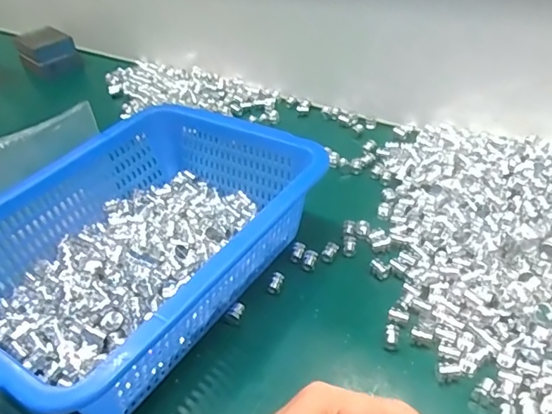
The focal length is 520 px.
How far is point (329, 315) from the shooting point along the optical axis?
1.433 feet

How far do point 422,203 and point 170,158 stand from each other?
0.268 meters

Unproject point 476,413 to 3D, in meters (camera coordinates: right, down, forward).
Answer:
(0.139, 0.143, 0.357)

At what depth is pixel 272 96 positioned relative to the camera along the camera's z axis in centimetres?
74.5

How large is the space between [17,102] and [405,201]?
76.0 centimetres

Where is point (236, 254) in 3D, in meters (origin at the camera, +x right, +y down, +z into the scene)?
(-0.027, 0.033, 0.368)

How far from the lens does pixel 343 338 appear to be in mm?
417

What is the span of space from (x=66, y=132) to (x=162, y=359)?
25.1 cm

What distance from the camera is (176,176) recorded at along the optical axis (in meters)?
0.557

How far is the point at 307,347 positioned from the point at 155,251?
14.9 centimetres

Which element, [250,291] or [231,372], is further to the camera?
[250,291]

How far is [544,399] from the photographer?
0.347 m

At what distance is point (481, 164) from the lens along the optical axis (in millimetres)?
507

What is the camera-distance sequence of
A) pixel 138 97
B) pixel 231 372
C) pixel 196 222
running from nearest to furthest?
pixel 231 372 < pixel 196 222 < pixel 138 97

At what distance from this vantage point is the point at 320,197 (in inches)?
22.18

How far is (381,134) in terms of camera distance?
0.644m

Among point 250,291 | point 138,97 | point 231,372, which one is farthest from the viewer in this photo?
point 138,97

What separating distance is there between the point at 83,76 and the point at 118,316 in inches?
23.59

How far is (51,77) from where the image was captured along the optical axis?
2.961 ft

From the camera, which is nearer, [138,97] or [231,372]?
[231,372]

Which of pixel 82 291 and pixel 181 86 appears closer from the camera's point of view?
pixel 82 291

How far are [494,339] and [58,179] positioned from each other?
39.6 centimetres

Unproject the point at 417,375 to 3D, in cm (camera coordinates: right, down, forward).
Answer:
(10.6, 12.6, 38.7)
